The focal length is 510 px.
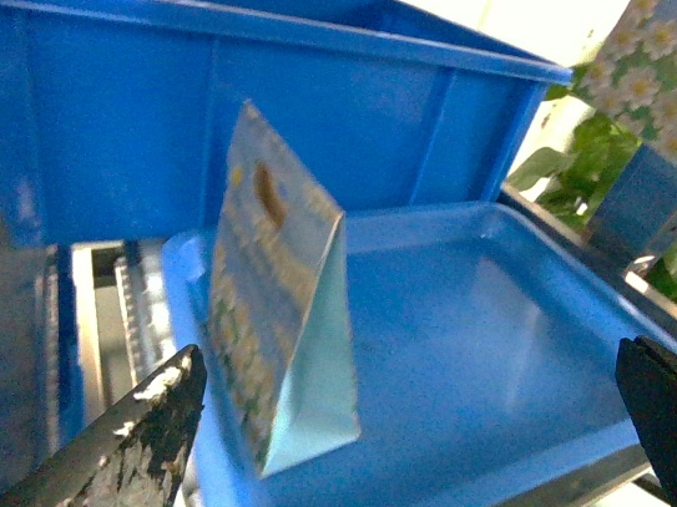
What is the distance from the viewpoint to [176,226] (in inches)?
15.29

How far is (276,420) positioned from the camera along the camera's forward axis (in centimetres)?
24.0

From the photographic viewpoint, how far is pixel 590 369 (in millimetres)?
384

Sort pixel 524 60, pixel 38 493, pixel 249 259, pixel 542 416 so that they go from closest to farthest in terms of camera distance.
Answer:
pixel 38 493 → pixel 249 259 → pixel 542 416 → pixel 524 60

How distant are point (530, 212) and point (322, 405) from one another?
0.369 meters

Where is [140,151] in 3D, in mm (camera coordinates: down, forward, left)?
(-68, 344, 132)

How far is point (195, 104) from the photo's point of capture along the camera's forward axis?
0.338 metres

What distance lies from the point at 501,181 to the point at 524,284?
0.128 m

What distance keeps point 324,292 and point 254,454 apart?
4.38 inches

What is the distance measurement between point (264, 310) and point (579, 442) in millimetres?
186

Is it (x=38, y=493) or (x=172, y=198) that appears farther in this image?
(x=172, y=198)

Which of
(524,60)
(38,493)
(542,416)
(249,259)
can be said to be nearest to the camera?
(38,493)

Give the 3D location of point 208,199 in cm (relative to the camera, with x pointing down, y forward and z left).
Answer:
(-4.1, 38.7, 9.7)

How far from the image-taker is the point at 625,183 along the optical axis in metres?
0.460

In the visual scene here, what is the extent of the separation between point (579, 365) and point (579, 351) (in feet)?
0.060

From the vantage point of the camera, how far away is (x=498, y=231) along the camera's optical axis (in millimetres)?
509

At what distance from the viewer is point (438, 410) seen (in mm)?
319

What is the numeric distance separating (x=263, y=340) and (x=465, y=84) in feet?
0.991

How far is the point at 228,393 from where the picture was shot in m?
0.295

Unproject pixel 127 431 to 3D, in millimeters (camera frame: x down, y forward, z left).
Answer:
(26, 76, 31)

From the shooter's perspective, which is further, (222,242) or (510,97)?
(510,97)

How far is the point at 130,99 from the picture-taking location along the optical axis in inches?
12.59

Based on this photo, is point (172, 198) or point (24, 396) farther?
point (172, 198)
